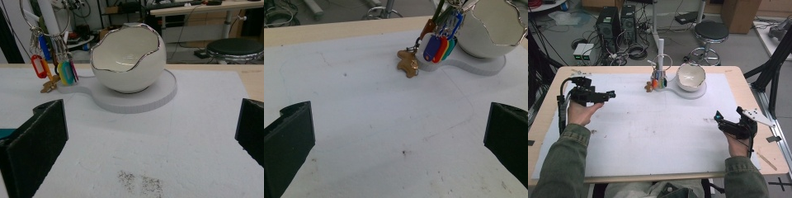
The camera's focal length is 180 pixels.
How far off is the white eggshell-shaped bowl at [492, 28] from whoever took this picture?
A. 23.2 cm B. 41.5 cm C. 74.5 cm D. 12.9 cm
B
Tell me how far into the scene the brown charm at [408, 63] sits, measured from the camera.
A. 33.5 cm B. 66.9 cm C. 16.7 cm
A
What's the camera depth reading for pixel [433, 128]?
A. 75.9 cm B. 27.9 cm C. 46.0 cm
B
Let me know the depth of pixel [462, 135].
A. 28.7 cm B. 17.3 cm
A
